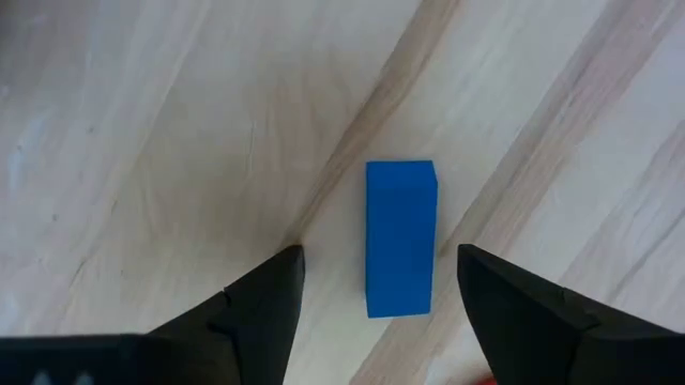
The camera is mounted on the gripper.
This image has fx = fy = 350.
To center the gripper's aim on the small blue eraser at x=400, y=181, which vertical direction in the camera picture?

Up.

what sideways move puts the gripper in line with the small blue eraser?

0.2 in right.

